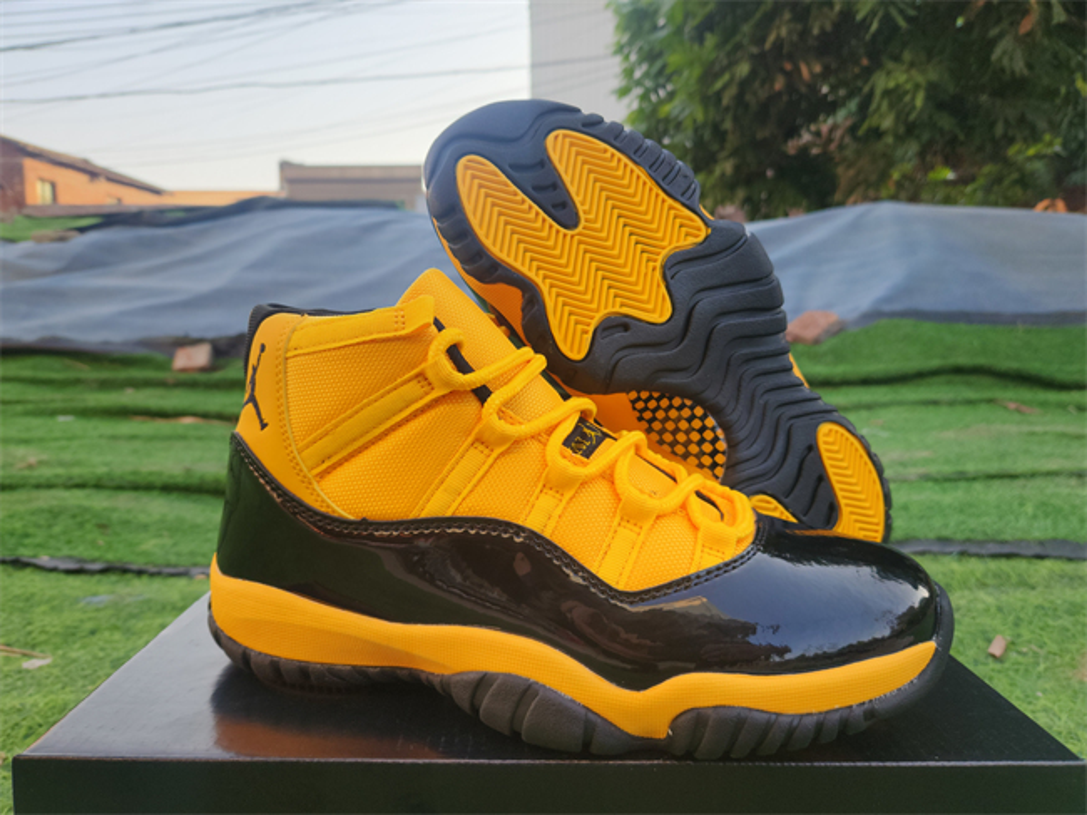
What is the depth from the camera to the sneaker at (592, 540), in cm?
28.5
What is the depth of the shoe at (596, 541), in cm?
28.5
